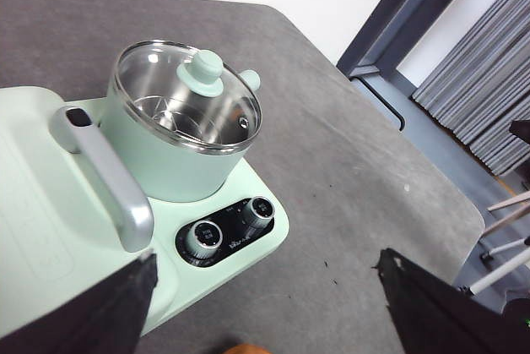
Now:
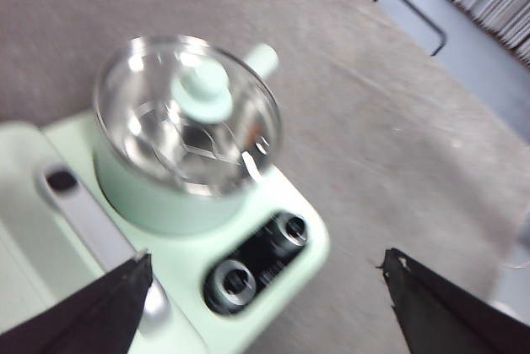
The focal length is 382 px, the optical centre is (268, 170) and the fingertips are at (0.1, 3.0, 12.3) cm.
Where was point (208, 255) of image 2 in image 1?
[185, 217]
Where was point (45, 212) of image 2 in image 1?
[57, 150]
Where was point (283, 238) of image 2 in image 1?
[252, 215]
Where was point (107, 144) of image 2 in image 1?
[121, 101]
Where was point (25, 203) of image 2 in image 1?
[41, 141]
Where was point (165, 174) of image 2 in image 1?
[164, 130]
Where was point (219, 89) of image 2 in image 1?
[216, 74]
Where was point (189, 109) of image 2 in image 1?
[190, 85]
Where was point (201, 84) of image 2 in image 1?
[202, 67]
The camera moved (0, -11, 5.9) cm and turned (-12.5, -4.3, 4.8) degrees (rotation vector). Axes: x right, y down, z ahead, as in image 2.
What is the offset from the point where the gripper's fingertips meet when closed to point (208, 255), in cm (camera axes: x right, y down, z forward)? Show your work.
Same point in image 1: (185, 217)
Lens distortion: small
Corrected for the turn = (185, 217) rotated by (12.5, 4.3, -4.8) degrees = (216, 139)
Shift in y = 139 - 255 = -116 px
Pixels from centre = 139 - 170 = -31 px
Depth = (focal length · move down - pixels from centre · move ahead) / shift = (382 · (-11) - (-31) · 5.9) / (-116) = (-4202 - (-182.9)) / (-116) = -4019.1 / (-116) = 34.6 cm
Right of the camera = (x - centre x) · depth / focal length = (208 - 268) · 34.6 / 382 = -5.4 cm
Down from the camera = (y - centre y) · depth / focal length = (255 - 170) · 34.6 / 382 = 7.7 cm
Offset = (right, down, depth) - fingertips = (-5.4, 7.7, 34.6) - (0.1, 3.0, 12.3) = (-5.5, 4.7, 22.3) cm
Between the fingers? no
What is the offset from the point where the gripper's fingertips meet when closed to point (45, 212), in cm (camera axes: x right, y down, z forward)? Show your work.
Same point in image 1: (57, 150)
Lens distortion: small
Corrected for the turn = (57, 150) rotated by (12.5, 4.3, -4.8) degrees = (83, 83)
Shift in y = 83 - 212 = -129 px
Pixels from centre = 83 - 170 = -87 px
Depth = (focal length · move down - pixels from centre · move ahead) / shift = (382 · (-11) - (-87) · 5.9) / (-129) = (-4202 - (-513.3)) / (-129) = -3688.7 / (-129) = 28.6 cm
Right of the camera ≈ -16.5 cm
Down from the camera ≈ 3.1 cm
Offset = (right, down, depth) - fingertips = (-16.5, 3.1, 28.6) - (0.1, 3.0, 12.3) = (-16.6, 0.1, 16.3) cm
Between the fingers? no
